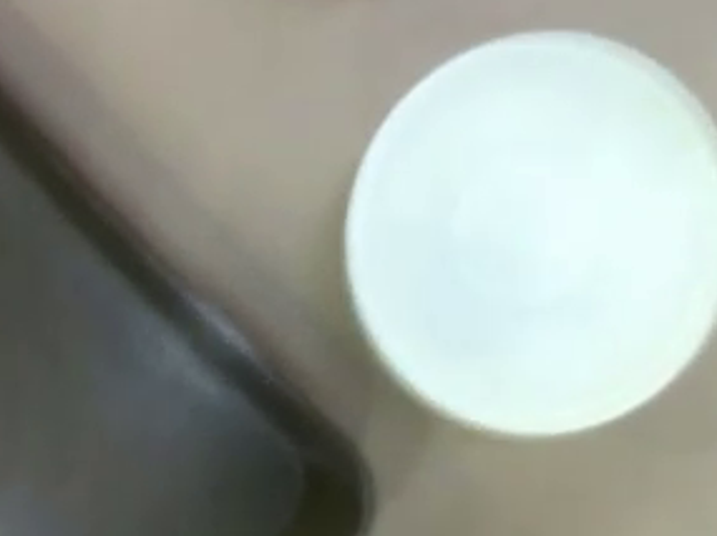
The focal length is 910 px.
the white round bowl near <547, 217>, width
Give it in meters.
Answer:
0.11 m
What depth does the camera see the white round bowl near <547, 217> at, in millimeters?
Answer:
257 mm
